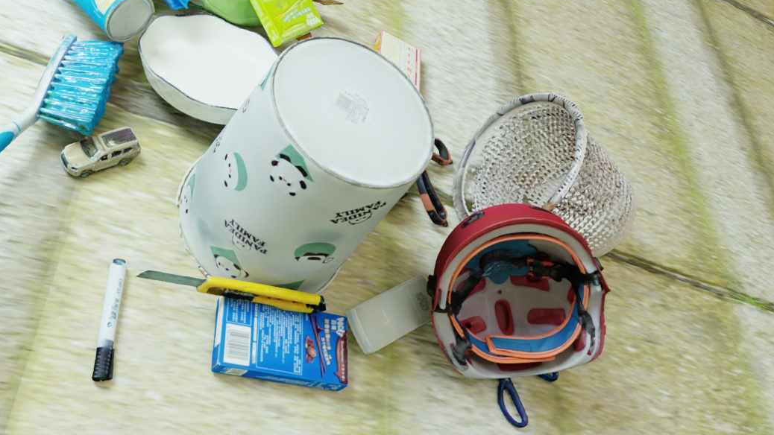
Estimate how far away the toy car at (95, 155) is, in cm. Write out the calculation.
Edge pixels: (63, 163), (138, 141)
Actual size ~ 9.1 cm
Size in pixels = sqrt((138 - 63)**2 + (163 - 141)**2) = 78 px
Focal length ~ 680 px
Depth = focal length * actual size / size in pixels = 680 * 9.1 / 78 = 79.3 cm
